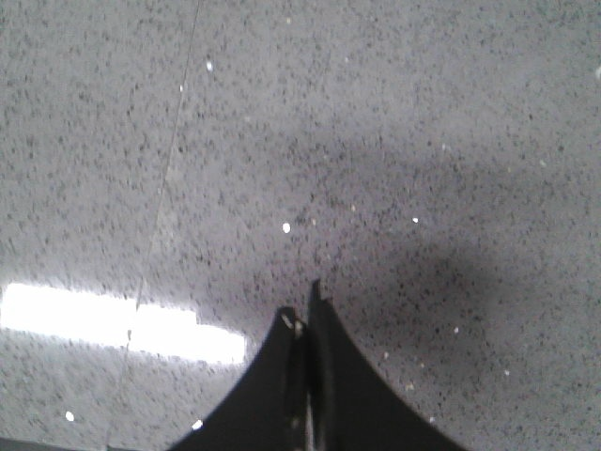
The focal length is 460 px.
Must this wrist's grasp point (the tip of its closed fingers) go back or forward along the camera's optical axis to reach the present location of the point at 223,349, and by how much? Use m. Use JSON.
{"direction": "forward", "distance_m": 0.148}

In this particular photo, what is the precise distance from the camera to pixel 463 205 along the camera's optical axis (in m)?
0.283

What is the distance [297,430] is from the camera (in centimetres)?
7.5

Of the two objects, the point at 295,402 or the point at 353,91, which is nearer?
the point at 295,402

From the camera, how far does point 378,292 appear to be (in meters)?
0.273

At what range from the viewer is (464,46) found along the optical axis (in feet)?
0.966

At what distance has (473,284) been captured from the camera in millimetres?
278

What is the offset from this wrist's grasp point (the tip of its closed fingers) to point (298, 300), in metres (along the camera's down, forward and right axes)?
(0.018, 0.154, -0.003)

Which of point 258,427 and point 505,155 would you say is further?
point 505,155

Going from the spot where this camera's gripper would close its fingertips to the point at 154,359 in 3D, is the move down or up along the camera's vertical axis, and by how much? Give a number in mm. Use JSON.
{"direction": "down", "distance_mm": 49}

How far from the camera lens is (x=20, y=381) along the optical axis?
0.839 ft

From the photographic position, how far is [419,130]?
286 mm

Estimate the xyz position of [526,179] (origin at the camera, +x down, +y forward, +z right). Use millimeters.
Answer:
(-21, 287, 141)

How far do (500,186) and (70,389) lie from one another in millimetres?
275

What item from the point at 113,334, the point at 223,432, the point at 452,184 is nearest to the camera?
the point at 223,432

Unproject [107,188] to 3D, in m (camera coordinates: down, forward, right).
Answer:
(-0.015, 0.270, -0.110)

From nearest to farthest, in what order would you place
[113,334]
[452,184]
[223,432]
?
[223,432], [113,334], [452,184]

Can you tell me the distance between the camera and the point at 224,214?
0.273 metres

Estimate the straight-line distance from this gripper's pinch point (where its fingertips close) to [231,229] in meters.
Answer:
0.163

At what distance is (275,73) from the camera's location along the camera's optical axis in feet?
0.933

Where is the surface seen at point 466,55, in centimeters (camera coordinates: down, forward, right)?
(-10.0, 29.4, 10.6)

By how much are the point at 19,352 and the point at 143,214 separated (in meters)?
0.100

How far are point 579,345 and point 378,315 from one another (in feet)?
0.400

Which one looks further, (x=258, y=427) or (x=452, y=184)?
(x=452, y=184)

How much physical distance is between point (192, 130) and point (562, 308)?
246 mm

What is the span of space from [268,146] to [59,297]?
0.480 feet

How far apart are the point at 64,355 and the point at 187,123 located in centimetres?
14.8
